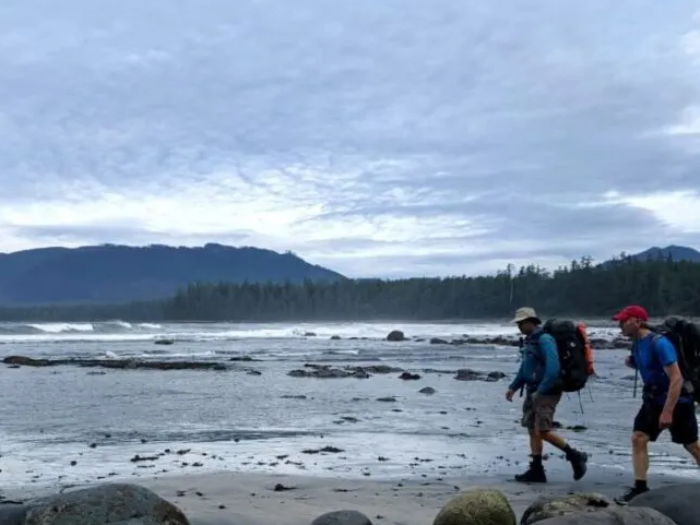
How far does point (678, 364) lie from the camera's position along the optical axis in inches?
328

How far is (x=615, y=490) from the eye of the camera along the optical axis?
30.5 feet

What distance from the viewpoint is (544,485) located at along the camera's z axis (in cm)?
968

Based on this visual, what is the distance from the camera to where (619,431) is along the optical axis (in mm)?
14336

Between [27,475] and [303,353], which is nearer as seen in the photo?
[27,475]

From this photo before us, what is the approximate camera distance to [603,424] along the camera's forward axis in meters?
15.3

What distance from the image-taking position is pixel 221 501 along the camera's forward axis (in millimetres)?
8591

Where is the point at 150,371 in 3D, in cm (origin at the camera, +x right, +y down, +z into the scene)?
(-709, 388, 2865)

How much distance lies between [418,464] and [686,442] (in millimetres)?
3675

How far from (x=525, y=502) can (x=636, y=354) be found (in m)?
1.90

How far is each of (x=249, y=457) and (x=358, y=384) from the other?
38.9 feet

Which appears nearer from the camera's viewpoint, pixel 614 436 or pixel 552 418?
pixel 552 418

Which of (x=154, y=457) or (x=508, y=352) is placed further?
(x=508, y=352)

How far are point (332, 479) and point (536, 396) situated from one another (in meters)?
2.61

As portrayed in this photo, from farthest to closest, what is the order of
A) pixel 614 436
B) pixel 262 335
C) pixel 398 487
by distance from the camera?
pixel 262 335 > pixel 614 436 > pixel 398 487

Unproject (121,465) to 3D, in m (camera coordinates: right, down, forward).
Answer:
(-3.04, 2.71, 10.65)

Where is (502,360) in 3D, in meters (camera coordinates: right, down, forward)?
(6.34, 4.14, 34.90)

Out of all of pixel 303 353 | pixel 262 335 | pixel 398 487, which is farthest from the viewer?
pixel 262 335

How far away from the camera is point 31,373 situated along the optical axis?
26.4 meters

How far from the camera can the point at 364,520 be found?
6846mm

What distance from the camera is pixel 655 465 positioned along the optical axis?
10.9 metres

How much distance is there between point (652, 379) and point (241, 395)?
44.2 ft

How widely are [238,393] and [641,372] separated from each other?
13.9 meters
